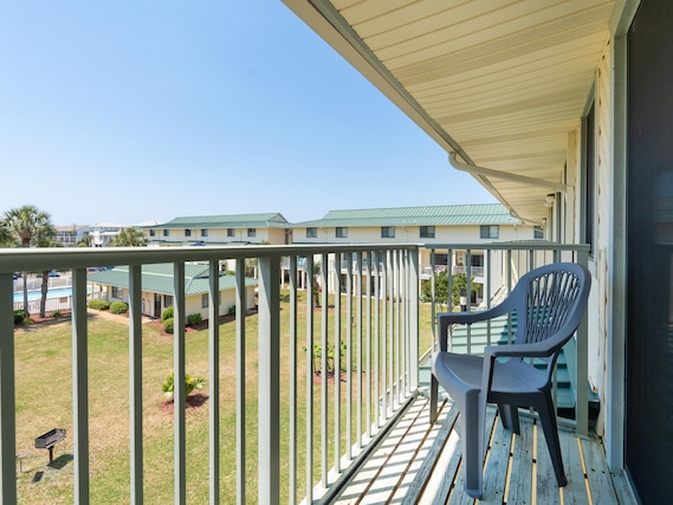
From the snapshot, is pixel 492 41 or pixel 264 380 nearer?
pixel 264 380

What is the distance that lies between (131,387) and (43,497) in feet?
1.72

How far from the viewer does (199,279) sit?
1.15 meters

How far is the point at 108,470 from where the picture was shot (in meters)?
1.29

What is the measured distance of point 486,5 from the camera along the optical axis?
5.36 ft

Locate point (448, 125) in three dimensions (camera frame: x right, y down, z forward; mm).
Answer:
(1037, -1175, 3340)

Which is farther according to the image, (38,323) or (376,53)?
(376,53)

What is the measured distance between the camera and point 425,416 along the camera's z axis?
2.19 m

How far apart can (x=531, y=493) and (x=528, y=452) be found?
1.00ft

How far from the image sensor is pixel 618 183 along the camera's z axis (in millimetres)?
1701

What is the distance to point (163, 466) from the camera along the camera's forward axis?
2.03m

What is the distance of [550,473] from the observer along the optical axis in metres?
1.64

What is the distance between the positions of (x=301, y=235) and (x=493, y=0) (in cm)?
2497

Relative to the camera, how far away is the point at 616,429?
168 cm

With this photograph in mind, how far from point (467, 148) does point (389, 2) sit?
2.88 m

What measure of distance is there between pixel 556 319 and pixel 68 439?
79.8 inches

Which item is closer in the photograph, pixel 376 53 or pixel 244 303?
pixel 244 303

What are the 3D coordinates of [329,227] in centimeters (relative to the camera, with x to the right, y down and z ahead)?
(-54, -172, 2453)

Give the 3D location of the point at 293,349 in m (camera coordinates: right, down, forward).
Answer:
(-0.17, 0.38, 1.39)

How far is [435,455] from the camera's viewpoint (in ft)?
5.82

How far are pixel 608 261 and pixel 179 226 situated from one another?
93.2 feet

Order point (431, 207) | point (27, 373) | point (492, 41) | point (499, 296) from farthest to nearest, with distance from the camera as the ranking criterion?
point (431, 207) > point (499, 296) > point (492, 41) > point (27, 373)

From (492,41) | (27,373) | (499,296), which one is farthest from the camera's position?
(499,296)
